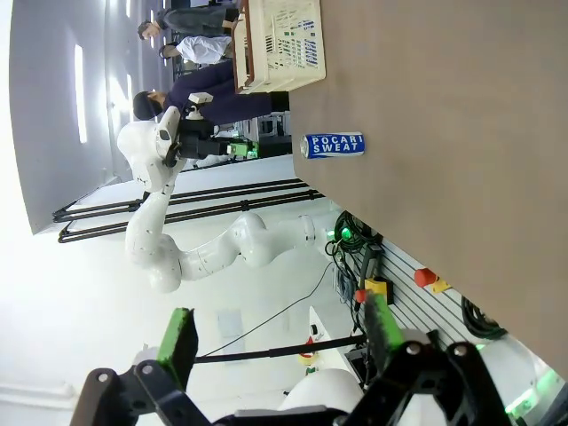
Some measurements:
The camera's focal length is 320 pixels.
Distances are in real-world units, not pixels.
Query: How far off is point 336,382 from point 8,279? No need to be exact. Reply in plain English.
Result: Approximately 8 ft.
Query: between point 144,278 and point 524,329 which is further from camera
Reply in plain English.
Result: Looks like point 144,278.
Query: Could you figure out which of point 117,287 and point 336,382 is farther away? Reply in plain English.
Result: Looks like point 117,287.
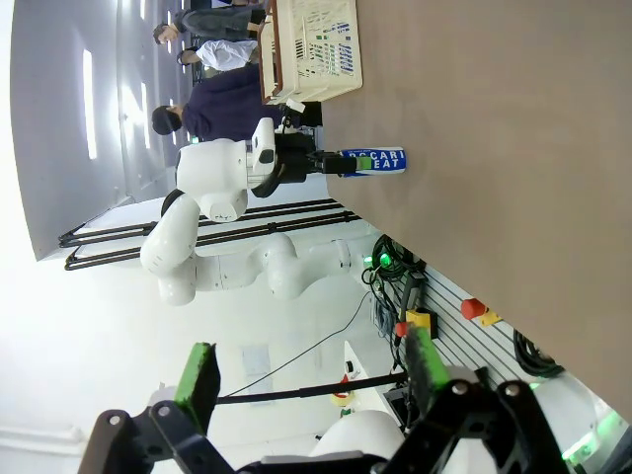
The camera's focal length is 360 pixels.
Query: How far off is point 168,355 from point 540,318? No need to be exact. Reply in plain English.
Result: Approximately 7 ft.
Query: between point 232,45 and point 302,266 which is further from camera
Reply in plain English.
Result: Looks like point 232,45.
Query: Could you figure out which of point 293,435 and point 460,130 is farther away? Reply in plain English.
Result: Looks like point 293,435.
